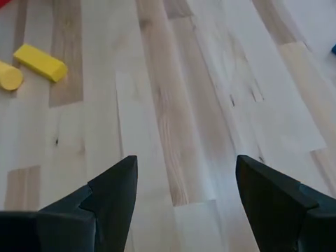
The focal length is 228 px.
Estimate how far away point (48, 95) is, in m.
0.295
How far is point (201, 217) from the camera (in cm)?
22.1
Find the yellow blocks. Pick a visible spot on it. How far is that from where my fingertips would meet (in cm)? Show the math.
Where the fingertips would meet: at (186, 166), depth ≈ 10.9 cm
Yellow blocks: at (40, 62), depth ≈ 30.0 cm
Ahead = object depth - fingertip depth = 30.0 - 10.9 = 19.1 cm
Right of the fingertips ≈ -17.6 cm
Down from the fingertips ≈ -10.5 cm
Total distance = sqrt(ahead^2 + right^2 + down^2) = sqrt(19.1^2 + (-17.6)^2 + (-10.5)^2) = 28.0 cm
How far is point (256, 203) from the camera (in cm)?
8.5
